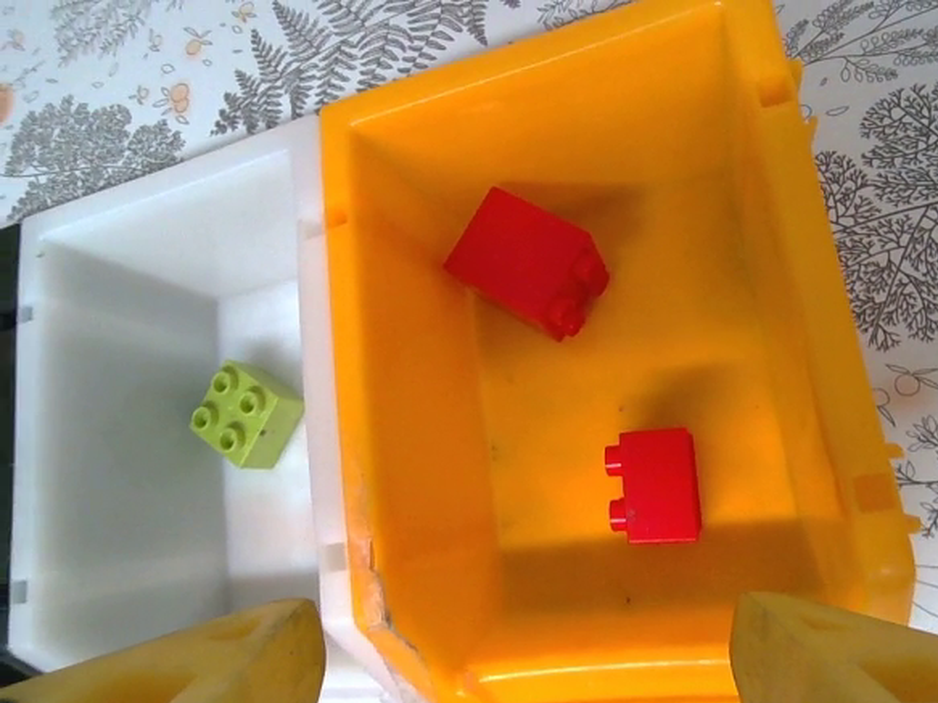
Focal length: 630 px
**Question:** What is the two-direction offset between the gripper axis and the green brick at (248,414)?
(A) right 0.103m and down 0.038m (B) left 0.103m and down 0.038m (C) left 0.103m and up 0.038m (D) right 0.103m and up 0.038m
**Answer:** (B)

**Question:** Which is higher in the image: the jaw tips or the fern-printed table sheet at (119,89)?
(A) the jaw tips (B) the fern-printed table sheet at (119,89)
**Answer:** (B)

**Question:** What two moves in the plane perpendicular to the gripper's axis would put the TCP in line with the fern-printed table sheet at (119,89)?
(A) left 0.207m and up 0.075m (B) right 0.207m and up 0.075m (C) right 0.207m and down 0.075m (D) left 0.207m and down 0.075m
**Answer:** (A)

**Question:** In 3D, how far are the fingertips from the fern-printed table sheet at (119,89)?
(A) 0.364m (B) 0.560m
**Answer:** (A)

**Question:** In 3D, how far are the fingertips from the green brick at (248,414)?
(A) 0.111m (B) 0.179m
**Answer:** (B)

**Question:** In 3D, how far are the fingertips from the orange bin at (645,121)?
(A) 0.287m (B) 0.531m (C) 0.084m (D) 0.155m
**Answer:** (D)

